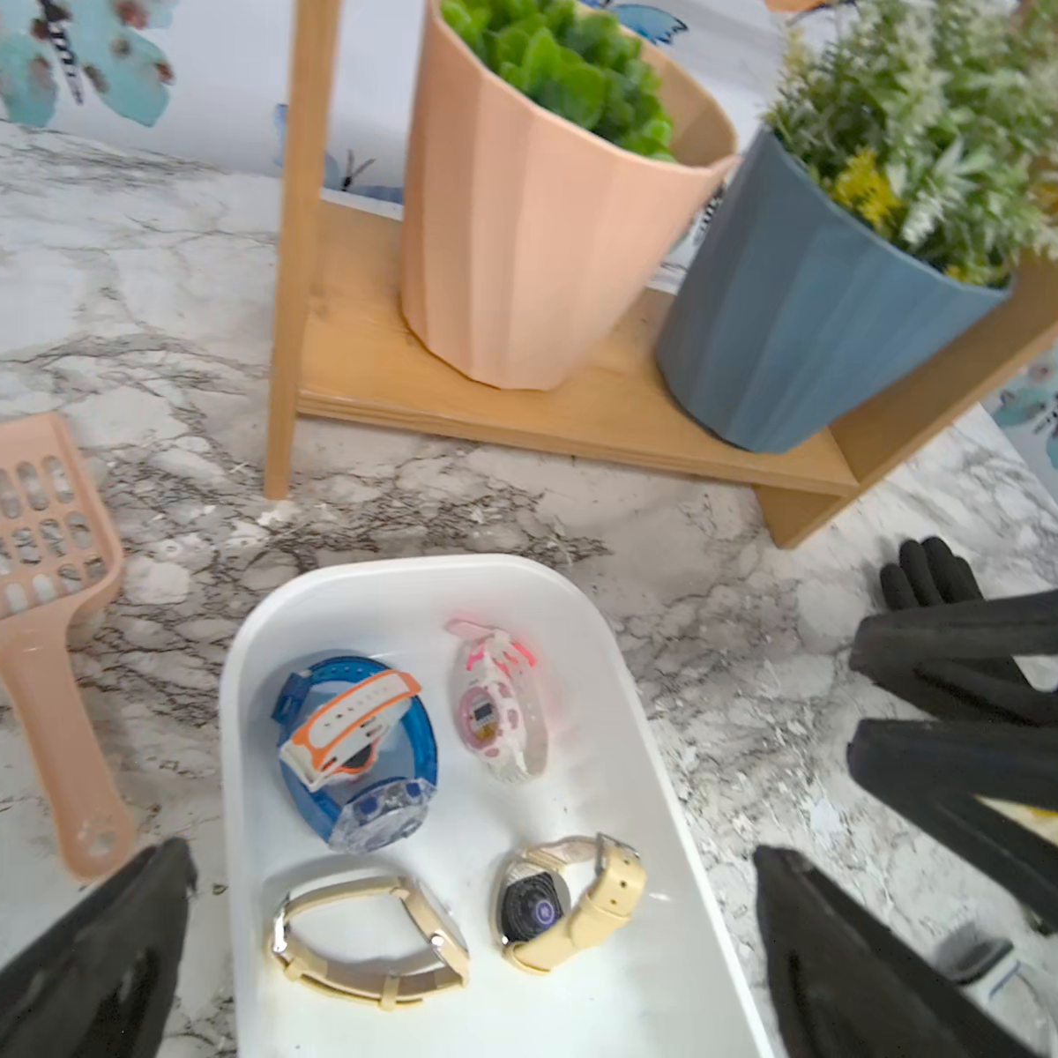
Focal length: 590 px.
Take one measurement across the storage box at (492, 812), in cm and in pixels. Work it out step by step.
Actual span: about 16.7 cm
Endpoints: (224, 826), (678, 803)
Apparent span = sqrt((678 - 224)^2 + (826 - 803)^2) = 455 px
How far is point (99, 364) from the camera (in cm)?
33.2
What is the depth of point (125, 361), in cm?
33.8
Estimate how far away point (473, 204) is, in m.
0.229
